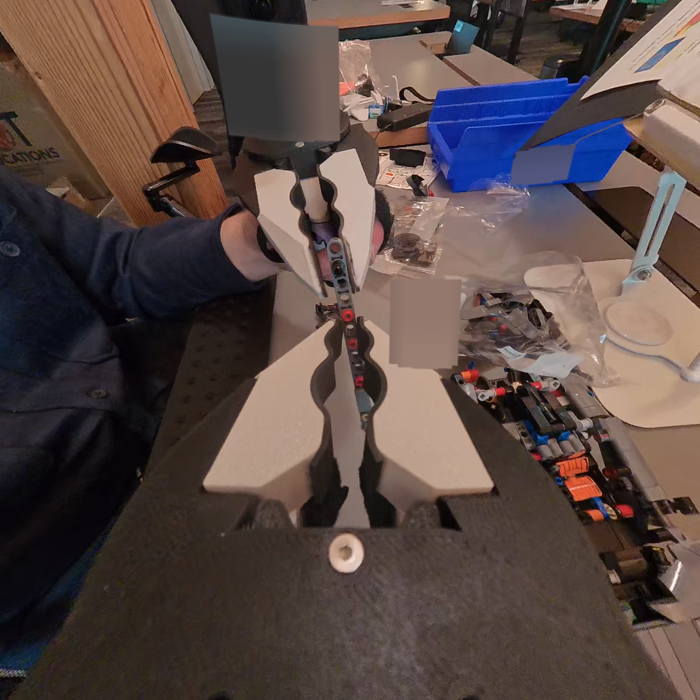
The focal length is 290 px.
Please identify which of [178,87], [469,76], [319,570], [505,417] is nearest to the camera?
[319,570]

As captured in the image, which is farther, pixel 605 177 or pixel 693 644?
pixel 605 177

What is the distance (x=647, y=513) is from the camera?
18.7 centimetres

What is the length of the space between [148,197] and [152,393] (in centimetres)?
34.8

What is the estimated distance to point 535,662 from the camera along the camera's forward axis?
0.128 feet

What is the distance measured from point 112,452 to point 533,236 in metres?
0.604

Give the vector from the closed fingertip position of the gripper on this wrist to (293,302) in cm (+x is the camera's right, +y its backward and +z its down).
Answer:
(-7.6, -24.1, -4.8)

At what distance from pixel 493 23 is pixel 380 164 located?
128.4cm

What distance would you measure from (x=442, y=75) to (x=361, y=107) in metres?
0.419

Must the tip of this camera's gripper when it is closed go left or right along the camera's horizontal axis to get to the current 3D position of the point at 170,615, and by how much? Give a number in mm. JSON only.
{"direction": "left", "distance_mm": 27}

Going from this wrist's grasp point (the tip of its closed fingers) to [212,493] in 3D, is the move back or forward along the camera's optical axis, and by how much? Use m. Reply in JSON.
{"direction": "back", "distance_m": 0.090}

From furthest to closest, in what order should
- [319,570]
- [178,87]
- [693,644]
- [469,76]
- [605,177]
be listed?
1. [469,76]
2. [178,87]
3. [605,177]
4. [693,644]
5. [319,570]

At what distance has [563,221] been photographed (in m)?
0.461

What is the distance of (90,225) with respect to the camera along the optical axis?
0.330m

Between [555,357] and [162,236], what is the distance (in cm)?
42.4

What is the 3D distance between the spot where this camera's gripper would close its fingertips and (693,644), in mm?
247

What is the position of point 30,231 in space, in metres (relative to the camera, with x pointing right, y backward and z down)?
(-0.296, -0.272, -0.110)

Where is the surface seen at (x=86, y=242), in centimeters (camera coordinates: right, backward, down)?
(-29.1, -32.5, -11.9)

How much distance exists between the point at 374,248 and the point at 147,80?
2.000 feet

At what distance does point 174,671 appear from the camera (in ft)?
0.124

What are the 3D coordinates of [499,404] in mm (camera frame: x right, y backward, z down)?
(131, -258, 48)

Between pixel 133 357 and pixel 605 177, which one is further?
pixel 605 177

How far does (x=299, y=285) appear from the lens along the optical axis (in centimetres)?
41.4

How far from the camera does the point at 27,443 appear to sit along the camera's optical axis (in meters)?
0.239

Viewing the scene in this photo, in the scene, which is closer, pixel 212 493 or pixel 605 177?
pixel 212 493

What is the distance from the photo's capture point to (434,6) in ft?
4.543

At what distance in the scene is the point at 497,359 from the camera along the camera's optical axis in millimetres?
255
